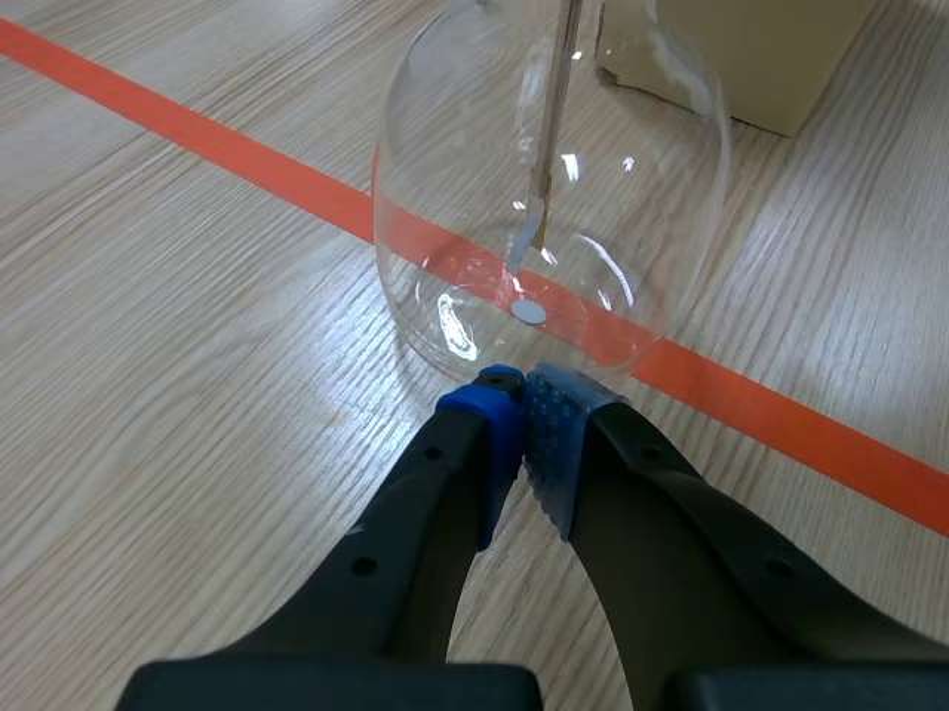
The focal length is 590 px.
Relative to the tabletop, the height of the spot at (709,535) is 76 mm.
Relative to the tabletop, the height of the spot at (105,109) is 0 mm.
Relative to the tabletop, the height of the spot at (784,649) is 85 mm.
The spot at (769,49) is 32 mm above the tabletop.
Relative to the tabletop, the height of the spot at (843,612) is 85 mm.
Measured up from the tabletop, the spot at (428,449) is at 58 mm.
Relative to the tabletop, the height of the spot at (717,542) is 77 mm.
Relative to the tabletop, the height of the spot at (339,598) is 81 mm.
